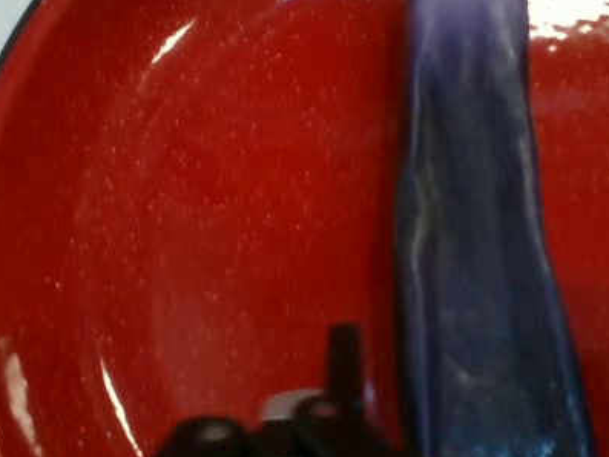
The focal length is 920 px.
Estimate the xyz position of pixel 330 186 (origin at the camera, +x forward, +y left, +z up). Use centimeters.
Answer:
(23.4, -0.7, 1.1)

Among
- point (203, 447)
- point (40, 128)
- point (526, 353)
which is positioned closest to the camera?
point (203, 447)

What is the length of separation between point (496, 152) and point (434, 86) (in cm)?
2.1

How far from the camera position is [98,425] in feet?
0.703

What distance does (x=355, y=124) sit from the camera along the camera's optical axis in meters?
0.238

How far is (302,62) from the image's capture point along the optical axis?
0.800 feet

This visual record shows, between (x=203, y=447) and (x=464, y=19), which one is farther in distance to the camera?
(x=464, y=19)

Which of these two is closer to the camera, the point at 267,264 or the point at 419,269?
the point at 419,269

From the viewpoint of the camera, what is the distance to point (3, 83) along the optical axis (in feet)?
0.694

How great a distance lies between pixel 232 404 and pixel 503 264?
0.072 meters

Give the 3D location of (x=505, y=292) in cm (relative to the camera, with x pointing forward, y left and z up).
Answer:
(19.4, -4.2, -1.3)

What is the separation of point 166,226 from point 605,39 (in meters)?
0.123

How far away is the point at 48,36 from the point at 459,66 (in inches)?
3.73

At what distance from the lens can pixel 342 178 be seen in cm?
23.4

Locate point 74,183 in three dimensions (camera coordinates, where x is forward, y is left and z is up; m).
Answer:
(0.229, 0.056, 0.011)

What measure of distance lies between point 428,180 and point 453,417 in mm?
51

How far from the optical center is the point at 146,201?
0.767 ft

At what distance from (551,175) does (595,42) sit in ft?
0.129

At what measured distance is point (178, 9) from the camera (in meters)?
0.240

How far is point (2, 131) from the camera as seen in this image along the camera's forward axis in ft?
0.690

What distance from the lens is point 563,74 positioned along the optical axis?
0.238m

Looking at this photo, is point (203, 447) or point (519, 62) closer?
point (203, 447)

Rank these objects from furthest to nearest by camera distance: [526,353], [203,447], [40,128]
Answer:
[40,128] → [526,353] → [203,447]
